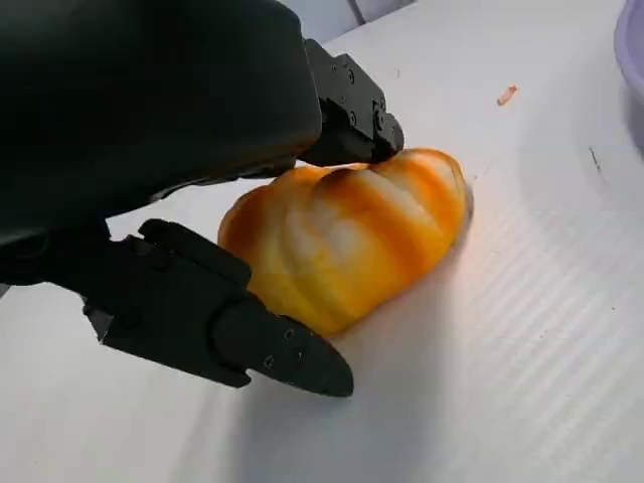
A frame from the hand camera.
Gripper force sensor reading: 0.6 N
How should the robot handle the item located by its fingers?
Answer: It should close its fingers gently around the sides of the item to avoid squashing or deforming it.
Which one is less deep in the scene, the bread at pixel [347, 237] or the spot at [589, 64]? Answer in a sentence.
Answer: The bread at pixel [347, 237] is closer to the camera.
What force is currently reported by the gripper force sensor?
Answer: 0.6 N
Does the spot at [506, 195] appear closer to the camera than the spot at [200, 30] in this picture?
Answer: No
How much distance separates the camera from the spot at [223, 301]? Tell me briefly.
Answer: Roughly 0.090 m.
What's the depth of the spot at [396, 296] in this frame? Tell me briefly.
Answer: Approximately 0.145 m.
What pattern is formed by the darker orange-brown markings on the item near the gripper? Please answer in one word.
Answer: Stripes
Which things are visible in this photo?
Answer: The photo shows a black robotic gripper, a bread-like item, a white surface with a small orange fragment on it, and part of a light purple object at the edge.
